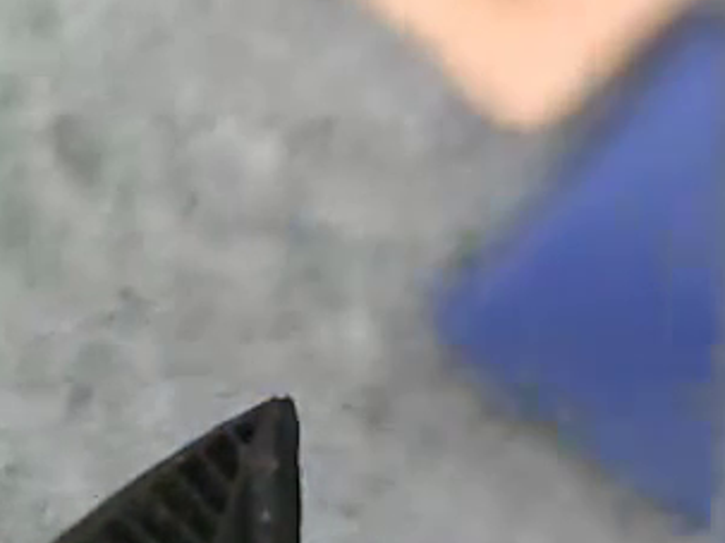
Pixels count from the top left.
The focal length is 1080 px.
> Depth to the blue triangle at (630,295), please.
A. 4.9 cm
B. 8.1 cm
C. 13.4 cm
C. 13.4 cm
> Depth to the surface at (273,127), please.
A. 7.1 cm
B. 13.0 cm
B. 13.0 cm
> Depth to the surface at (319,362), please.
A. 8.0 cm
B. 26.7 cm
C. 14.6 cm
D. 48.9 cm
C. 14.6 cm
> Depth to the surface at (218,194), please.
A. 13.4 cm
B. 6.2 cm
A. 13.4 cm
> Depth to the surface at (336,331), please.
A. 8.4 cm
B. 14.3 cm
B. 14.3 cm
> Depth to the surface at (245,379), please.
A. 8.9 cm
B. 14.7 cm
B. 14.7 cm
